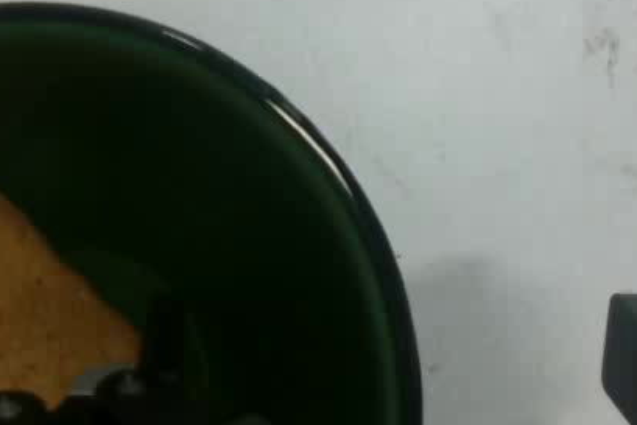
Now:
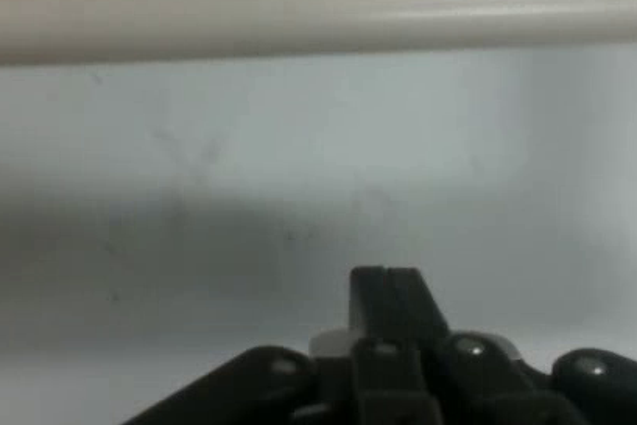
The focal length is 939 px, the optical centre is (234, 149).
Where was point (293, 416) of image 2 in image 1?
moved
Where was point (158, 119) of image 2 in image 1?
out of view
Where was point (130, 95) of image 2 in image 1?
out of view
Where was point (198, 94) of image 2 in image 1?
out of view
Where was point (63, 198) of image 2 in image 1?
out of view
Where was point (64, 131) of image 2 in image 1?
out of view
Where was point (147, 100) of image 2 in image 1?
out of view
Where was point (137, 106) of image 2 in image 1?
out of view
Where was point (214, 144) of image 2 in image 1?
out of view
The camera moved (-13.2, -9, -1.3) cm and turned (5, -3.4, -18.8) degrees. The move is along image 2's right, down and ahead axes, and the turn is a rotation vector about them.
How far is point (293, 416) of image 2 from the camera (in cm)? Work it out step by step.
Same point in image 1: it moved, so can't triangulate
Estimated depth ≈ 12.7 cm
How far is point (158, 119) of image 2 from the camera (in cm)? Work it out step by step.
Same point in image 1: out of view, so can't triangulate
Estimated depth ≈ 30.4 cm
